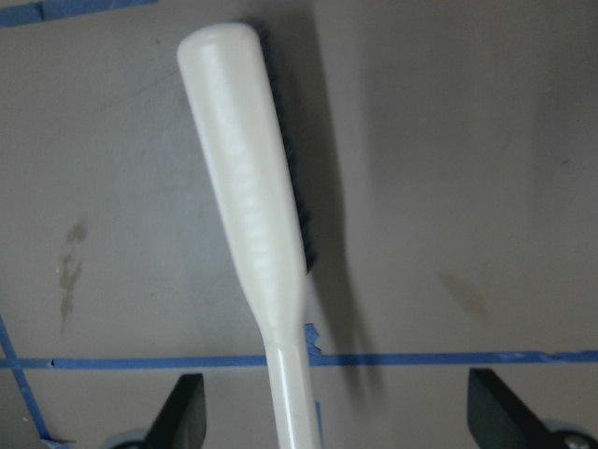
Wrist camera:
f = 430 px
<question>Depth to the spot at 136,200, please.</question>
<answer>29.9 centimetres</answer>
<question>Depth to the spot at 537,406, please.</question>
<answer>33.2 centimetres</answer>
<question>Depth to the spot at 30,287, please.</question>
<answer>34.4 centimetres</answer>
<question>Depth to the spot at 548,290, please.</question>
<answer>29.4 centimetres</answer>
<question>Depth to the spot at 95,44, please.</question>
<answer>27.0 centimetres</answer>
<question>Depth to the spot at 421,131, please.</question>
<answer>26.2 centimetres</answer>
